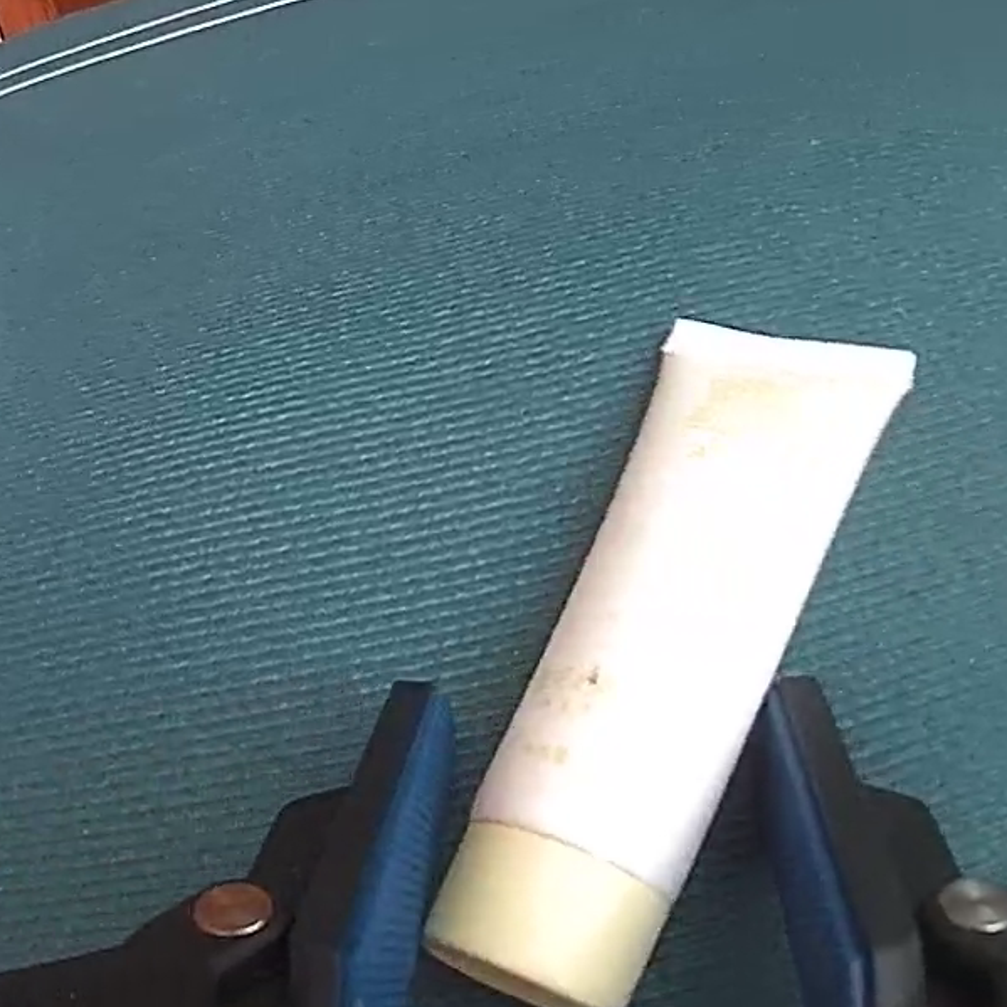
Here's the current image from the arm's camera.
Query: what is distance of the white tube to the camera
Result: around 10.6 cm
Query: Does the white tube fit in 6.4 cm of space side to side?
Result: yes
